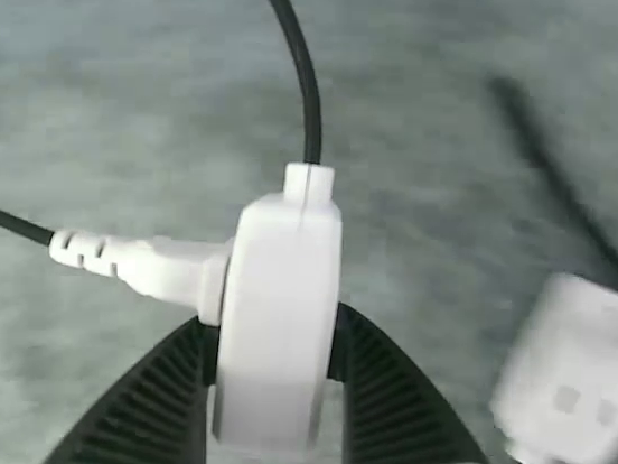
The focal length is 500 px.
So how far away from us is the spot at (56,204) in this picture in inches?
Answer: Approximately 6.3 inches.
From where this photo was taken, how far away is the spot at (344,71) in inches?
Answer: 5.9 inches from the camera.
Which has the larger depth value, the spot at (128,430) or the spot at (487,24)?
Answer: The spot at (487,24), I'd say.
